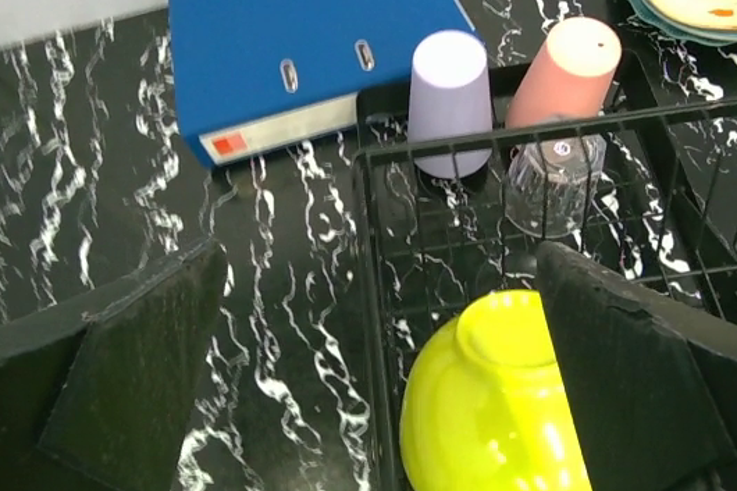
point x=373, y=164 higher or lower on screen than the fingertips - Higher
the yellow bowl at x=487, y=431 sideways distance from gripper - Right by 3.8cm
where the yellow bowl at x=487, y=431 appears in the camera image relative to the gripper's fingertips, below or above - Below
